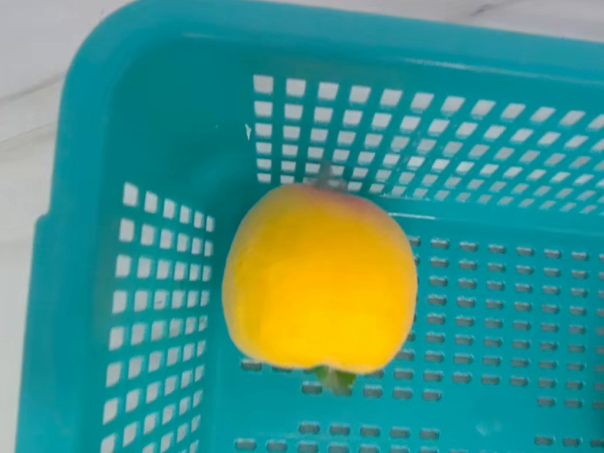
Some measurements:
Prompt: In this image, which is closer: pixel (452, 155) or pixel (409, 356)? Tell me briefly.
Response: Of pixel (452, 155) and pixel (409, 356), the camera is closer to pixel (452, 155).

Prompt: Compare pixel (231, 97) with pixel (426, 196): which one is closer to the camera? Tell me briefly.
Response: In the comparison between pixel (231, 97) and pixel (426, 196), the closer to the camera is pixel (231, 97).

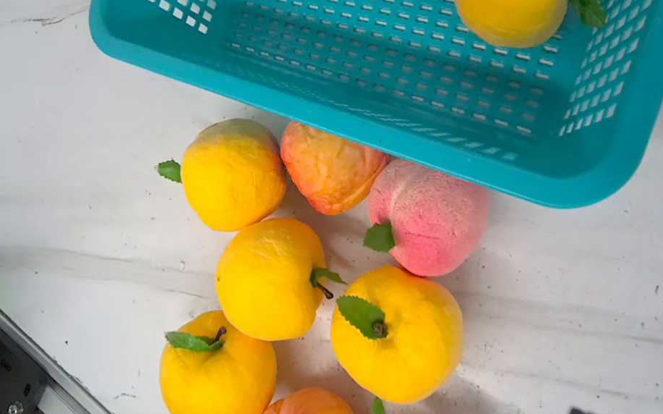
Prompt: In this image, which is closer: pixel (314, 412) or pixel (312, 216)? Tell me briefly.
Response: Of pixel (314, 412) and pixel (312, 216), the camera is closer to pixel (314, 412).

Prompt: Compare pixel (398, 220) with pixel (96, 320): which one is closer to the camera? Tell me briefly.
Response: In the comparison between pixel (398, 220) and pixel (96, 320), the closer to the camera is pixel (398, 220).

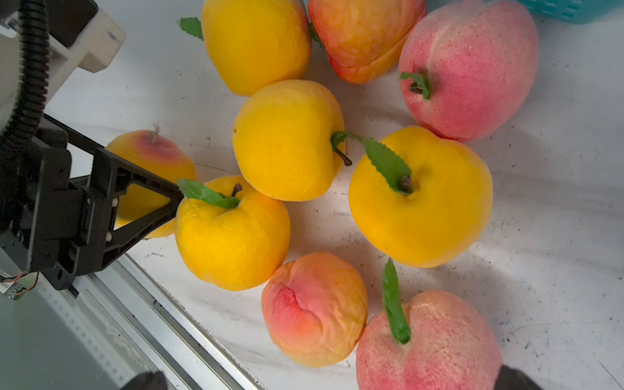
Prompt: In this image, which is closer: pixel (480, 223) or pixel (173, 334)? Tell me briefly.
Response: Of pixel (480, 223) and pixel (173, 334), the camera is closer to pixel (480, 223).

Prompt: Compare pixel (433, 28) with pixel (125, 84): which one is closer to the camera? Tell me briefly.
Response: In the comparison between pixel (433, 28) and pixel (125, 84), the closer to the camera is pixel (433, 28).

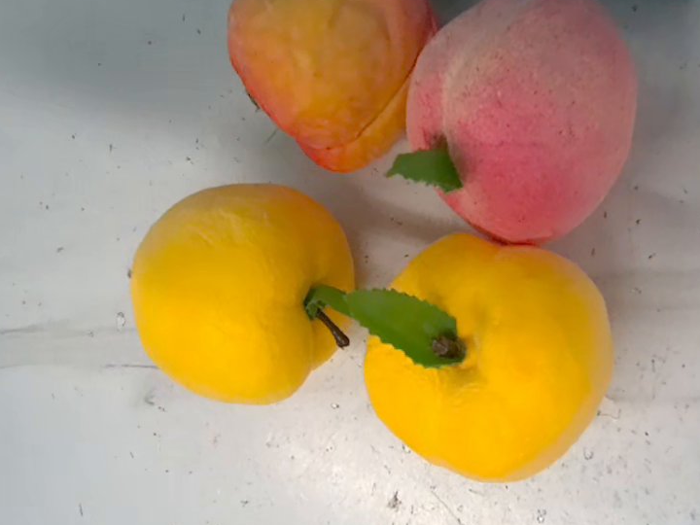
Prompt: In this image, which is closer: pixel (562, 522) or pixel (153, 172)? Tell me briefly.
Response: Of pixel (562, 522) and pixel (153, 172), the camera is closer to pixel (562, 522).

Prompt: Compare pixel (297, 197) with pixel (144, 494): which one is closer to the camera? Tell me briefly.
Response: In the comparison between pixel (297, 197) and pixel (144, 494), the closer to the camera is pixel (297, 197).

